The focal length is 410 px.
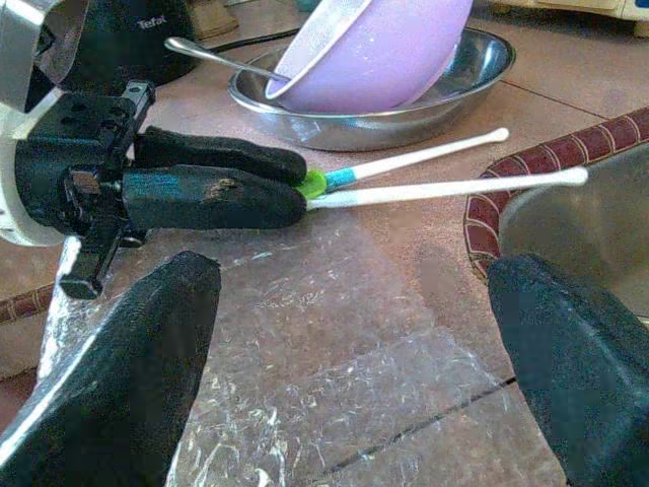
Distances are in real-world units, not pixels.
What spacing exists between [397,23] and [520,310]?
14.4 centimetres

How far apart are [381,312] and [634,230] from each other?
0.229 metres

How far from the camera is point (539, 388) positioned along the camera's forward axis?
78mm

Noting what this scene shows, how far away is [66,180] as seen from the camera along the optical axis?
15.0 centimetres

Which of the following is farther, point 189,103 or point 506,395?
point 189,103

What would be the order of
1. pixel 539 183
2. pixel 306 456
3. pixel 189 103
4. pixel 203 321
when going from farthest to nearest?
pixel 189 103 → pixel 539 183 → pixel 306 456 → pixel 203 321

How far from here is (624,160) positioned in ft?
0.752

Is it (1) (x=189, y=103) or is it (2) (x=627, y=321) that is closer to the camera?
(2) (x=627, y=321)

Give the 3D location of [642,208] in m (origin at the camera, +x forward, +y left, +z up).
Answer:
(0.263, -0.204, 0.019)

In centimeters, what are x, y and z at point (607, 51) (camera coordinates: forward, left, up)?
(31.1, -21.4, 14.2)

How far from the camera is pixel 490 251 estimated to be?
16.4 centimetres

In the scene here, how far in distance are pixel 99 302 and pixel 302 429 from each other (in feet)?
0.346

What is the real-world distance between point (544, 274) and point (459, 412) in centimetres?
5.3

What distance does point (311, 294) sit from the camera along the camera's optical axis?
0.155 metres

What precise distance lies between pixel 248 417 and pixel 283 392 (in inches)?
0.48

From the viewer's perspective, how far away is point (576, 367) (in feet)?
0.220

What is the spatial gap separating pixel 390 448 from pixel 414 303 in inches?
2.04

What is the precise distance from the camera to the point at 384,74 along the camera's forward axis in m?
0.195

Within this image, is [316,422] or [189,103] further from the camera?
[189,103]

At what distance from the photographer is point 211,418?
0.121 m

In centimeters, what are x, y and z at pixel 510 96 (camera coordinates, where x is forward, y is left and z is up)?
(27.1, -12.3, 9.4)

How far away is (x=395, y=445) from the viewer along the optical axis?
0.352ft

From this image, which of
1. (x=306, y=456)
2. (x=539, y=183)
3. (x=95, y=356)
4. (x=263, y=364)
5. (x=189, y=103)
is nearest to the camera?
(x=95, y=356)
